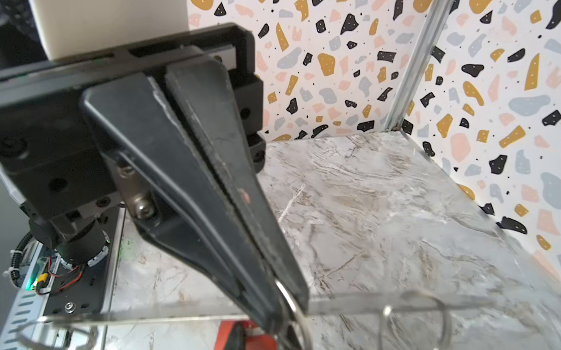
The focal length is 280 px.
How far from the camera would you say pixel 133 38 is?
0.100m

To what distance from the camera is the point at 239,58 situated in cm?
12.4

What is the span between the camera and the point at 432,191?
0.650m

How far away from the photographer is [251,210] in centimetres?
7.4

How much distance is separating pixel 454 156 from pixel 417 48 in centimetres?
27.3

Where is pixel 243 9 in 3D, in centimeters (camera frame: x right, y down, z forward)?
(-8.0, -32.7, 57.9)

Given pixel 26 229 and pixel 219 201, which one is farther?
pixel 26 229

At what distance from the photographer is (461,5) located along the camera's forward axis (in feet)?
2.131

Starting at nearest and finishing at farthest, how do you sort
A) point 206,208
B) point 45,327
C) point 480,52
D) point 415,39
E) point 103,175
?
point 206,208 → point 103,175 → point 45,327 → point 480,52 → point 415,39

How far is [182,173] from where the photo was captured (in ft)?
0.238

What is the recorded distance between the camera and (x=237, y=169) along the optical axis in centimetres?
7.8

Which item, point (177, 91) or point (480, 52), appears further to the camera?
point (480, 52)

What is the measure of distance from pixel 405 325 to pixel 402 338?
20mm

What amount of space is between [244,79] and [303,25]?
58.4 cm

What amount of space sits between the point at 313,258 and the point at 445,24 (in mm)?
617

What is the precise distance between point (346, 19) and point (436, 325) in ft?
1.964

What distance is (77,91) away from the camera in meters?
0.076

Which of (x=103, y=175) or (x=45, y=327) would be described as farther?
(x=45, y=327)

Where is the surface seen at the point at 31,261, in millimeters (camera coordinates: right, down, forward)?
(-391, 127, 405)

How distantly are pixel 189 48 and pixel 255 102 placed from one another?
4.0 cm

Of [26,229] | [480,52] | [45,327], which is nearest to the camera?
[45,327]

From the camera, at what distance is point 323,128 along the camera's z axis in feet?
2.708

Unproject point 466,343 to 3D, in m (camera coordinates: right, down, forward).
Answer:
(0.265, 0.226, 0.414)
